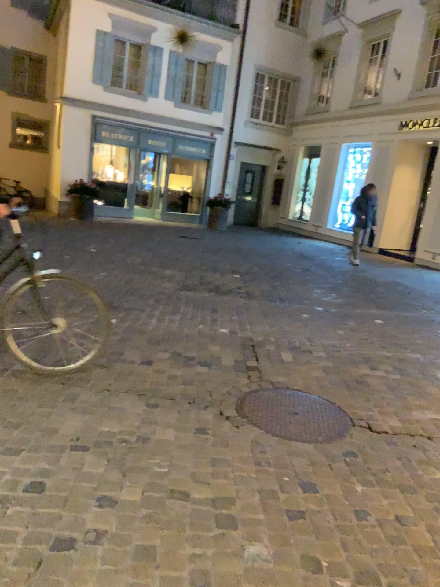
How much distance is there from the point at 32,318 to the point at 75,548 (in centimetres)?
253

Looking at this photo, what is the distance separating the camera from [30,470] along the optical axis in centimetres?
213

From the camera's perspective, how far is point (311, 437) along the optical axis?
9.14 feet

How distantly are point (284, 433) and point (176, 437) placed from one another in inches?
25.0

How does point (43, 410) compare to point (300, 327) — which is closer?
point (43, 410)

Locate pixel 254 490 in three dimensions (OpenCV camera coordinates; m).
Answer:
(0.16, 0.92, 2.22)

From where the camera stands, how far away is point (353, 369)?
155 inches

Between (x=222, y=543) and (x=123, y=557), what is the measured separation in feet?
1.23

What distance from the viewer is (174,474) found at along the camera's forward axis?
226cm

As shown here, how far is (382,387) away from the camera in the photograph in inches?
144

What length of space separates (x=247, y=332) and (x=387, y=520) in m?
2.53

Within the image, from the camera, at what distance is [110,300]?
16.3 feet

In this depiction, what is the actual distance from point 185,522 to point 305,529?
49 cm

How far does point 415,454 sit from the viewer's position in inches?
108

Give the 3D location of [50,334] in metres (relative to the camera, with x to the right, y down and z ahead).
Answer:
(-1.27, 0.36, 3.70)

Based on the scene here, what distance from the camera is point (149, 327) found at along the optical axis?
4305 mm

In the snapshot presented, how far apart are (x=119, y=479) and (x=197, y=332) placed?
88.9 inches

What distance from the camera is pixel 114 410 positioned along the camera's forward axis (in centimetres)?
282

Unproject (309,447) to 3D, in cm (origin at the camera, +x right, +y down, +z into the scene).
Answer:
(49, 87, 268)
